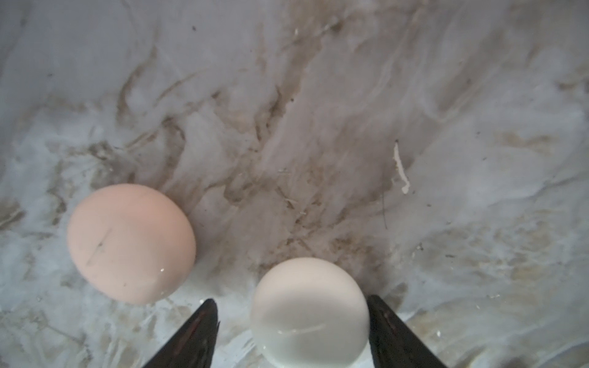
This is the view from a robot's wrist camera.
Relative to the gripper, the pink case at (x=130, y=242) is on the left.
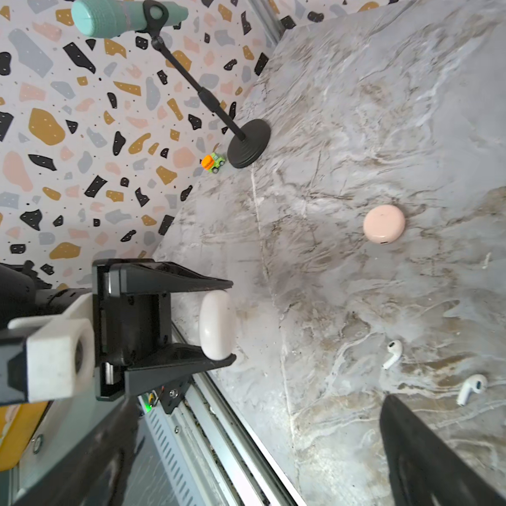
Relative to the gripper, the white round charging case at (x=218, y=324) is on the left.
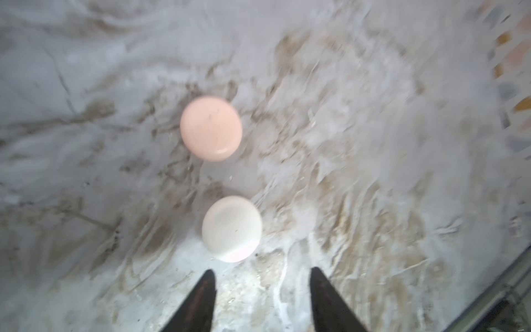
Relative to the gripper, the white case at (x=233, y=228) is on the left.
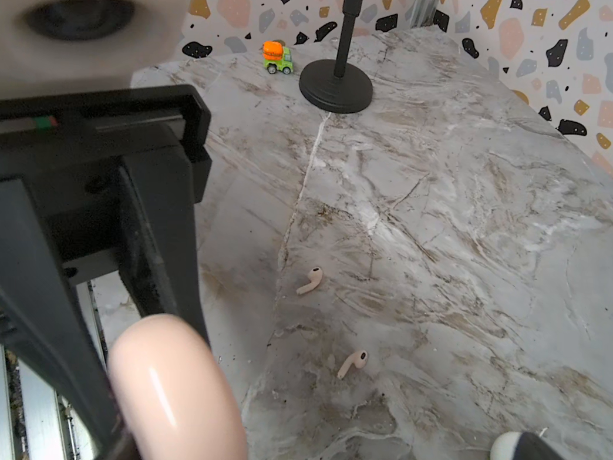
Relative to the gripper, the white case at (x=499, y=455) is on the right.
